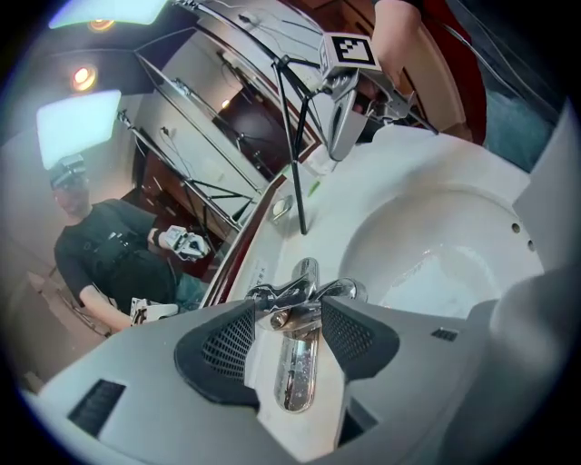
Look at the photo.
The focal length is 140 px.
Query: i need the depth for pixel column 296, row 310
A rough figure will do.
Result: That's 15 cm.
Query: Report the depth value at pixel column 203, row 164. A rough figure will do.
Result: Looks like 76 cm.
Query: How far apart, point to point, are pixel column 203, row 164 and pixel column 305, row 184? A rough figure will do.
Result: It's about 70 cm.
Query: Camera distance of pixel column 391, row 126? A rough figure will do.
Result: About 47 cm from the camera.
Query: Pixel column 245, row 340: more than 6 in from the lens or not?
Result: no
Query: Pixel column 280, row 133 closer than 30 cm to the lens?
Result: no
